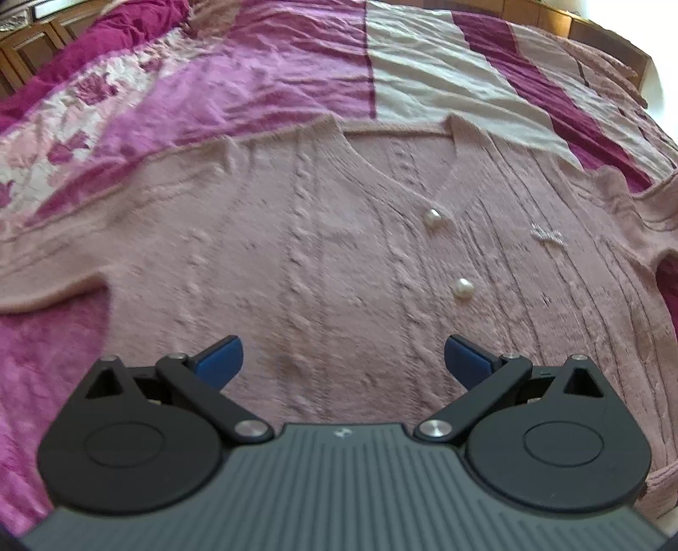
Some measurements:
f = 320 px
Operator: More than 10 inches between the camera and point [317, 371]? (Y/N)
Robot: N
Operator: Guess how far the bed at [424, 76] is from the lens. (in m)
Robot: 0.455 meters
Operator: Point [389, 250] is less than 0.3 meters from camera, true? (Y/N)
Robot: Y
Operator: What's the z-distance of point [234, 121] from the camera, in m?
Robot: 0.351 meters
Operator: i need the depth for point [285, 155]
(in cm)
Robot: 30.3 centimeters
